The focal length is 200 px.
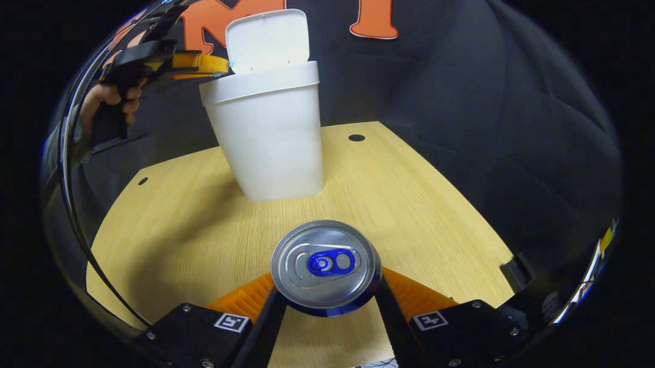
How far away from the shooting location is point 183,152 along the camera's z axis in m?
0.61

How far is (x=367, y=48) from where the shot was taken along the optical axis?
1.473 ft

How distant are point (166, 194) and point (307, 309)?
563mm

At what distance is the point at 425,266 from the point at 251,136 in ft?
1.19

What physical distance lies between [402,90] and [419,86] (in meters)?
0.07

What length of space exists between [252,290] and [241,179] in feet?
0.98

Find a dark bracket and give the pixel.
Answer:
(516, 272)

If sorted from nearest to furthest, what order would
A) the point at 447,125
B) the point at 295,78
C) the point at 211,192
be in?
1. the point at 295,78
2. the point at 211,192
3. the point at 447,125

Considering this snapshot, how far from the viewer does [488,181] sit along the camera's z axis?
0.52 m

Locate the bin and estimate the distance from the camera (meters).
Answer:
[268,140], 0.305 meters

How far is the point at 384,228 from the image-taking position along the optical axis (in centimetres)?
31.7

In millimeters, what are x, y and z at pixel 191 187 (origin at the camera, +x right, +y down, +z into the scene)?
(-368, 8, 438)

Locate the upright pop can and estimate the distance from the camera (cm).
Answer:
[325,265], 9.8 cm

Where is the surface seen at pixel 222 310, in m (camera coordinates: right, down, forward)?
(-0.053, 0.071, 0.067)

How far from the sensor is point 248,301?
82 millimetres

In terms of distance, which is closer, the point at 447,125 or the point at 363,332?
the point at 363,332

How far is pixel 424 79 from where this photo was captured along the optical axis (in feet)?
1.76

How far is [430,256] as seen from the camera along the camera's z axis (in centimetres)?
26.2

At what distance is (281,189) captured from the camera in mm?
378

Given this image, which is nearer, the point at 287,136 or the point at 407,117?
the point at 287,136

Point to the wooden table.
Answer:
[180,225]
